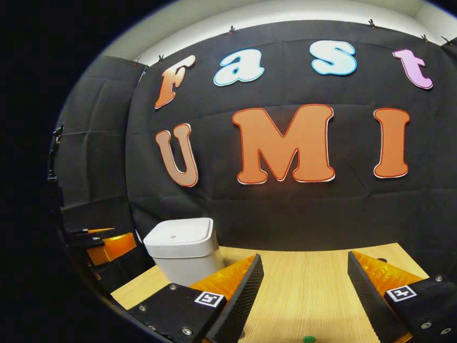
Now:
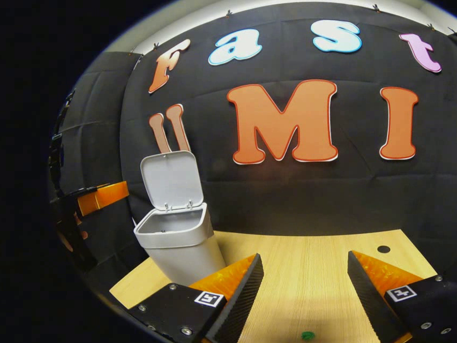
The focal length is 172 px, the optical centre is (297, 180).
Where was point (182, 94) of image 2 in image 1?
[189, 112]
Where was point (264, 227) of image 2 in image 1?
[266, 243]
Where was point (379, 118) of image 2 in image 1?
[372, 139]
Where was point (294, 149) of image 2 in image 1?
[294, 171]
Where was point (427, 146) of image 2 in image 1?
[419, 162]
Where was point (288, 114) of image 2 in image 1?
[289, 138]
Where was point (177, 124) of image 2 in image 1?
[184, 143]
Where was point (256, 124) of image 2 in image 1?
[260, 147]
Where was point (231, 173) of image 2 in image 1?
[235, 192]
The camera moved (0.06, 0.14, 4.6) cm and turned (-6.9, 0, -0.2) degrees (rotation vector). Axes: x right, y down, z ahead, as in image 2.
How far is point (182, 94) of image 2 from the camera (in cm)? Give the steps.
Same point in image 1: (189, 112)
Lens distortion: too large to triangulate
Depth by eye ≈ 49.1 cm
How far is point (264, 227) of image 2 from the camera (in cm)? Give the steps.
Same point in image 1: (266, 243)
Lens distortion: too large to triangulate
Depth by eye ≈ 70.8 cm
